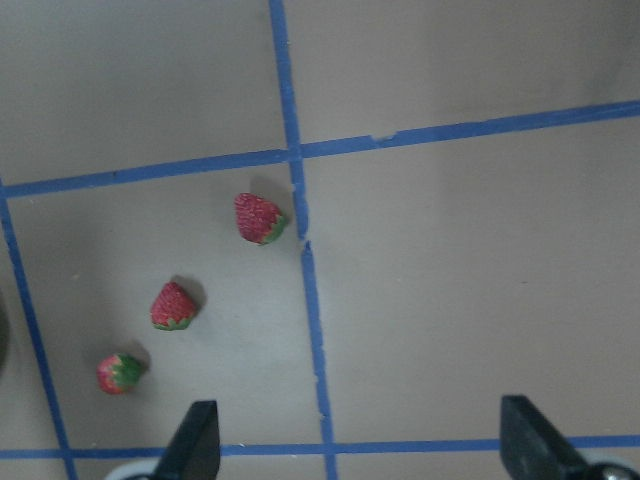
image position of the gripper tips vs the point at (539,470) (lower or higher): higher
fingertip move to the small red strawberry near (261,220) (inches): 2.1 to the left / 2.2 up / 6.2 forward
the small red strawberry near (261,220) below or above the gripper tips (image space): above
